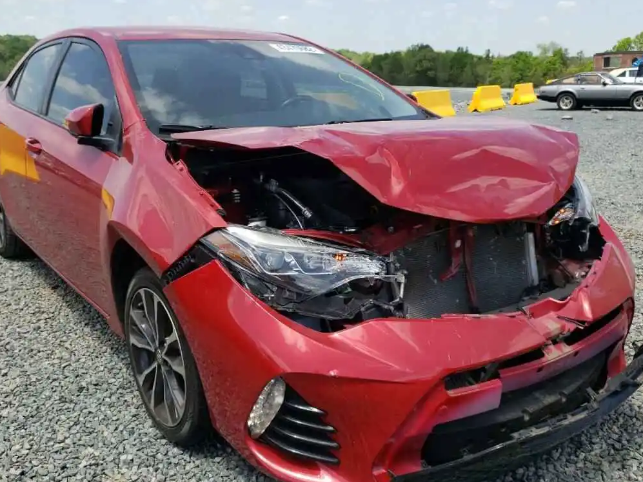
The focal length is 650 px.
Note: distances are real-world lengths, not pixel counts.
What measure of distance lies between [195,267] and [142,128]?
886 millimetres

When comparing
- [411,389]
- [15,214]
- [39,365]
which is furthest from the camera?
[15,214]

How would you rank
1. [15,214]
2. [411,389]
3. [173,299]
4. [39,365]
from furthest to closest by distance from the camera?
1. [15,214]
2. [39,365]
3. [173,299]
4. [411,389]

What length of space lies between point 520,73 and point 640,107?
42.8 m

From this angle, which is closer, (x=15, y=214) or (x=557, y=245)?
(x=557, y=245)

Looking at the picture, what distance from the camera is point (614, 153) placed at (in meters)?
10.3

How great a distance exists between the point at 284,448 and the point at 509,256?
1.11 m

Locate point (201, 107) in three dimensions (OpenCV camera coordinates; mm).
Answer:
(-569, -631, 3069)

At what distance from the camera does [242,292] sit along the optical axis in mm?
2072

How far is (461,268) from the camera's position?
239 centimetres

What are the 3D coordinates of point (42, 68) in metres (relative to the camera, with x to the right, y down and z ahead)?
(-1.81, -1.12, 4.19)

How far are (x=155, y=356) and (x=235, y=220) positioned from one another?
0.70 m

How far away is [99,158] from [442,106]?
49.3 feet

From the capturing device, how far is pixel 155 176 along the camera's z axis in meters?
2.52

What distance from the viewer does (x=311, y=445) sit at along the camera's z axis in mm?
2069

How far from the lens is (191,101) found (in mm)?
3081

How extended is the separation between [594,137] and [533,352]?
455 inches

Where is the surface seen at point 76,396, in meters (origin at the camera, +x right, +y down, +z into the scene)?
(-1.15, 0.73, 3.03)

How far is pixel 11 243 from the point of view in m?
4.90

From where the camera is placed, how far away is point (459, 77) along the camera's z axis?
4961cm

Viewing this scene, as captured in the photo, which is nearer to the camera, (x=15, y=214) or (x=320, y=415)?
(x=320, y=415)

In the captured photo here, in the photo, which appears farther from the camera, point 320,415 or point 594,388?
point 594,388

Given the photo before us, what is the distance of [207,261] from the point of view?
2.18 metres
